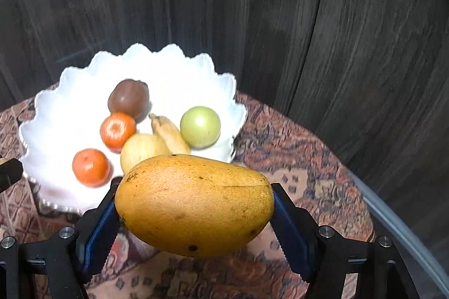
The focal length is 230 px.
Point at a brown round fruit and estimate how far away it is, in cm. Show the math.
Location: (130, 96)
Opposite edges: (111, 92), (149, 104)
Apparent size = √((149 − 111)² + (104 − 92)²) = 40 px
Real size ≈ 5.4 cm
Depth = focal length × real size ÷ apparent size = 230 × 5.4 ÷ 40 = 31.1 cm
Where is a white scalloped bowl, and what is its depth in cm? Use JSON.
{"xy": [70, 114], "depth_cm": 30.0}
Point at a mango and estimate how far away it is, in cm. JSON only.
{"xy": [193, 206], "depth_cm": 8.4}
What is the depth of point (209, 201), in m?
0.086
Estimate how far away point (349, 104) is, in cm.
26.1
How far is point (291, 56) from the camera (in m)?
0.305
